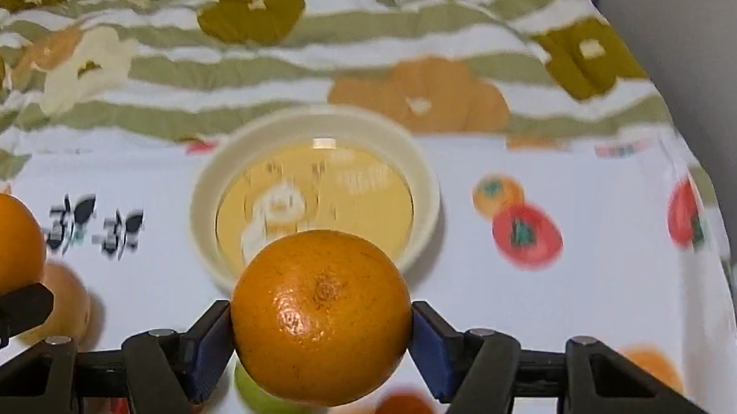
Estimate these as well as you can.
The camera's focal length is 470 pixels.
**Question:** With the gripper opened to 7 centimetres, will the small orange fruit @ (318,307) fit between the fingers? Return a boolean.
**Answer:** true

**Question:** Pick the farther one: the small orange fruit @ (318,307) or the fruit-printed white cloth @ (621,264).
**Answer:** fruit-printed white cloth

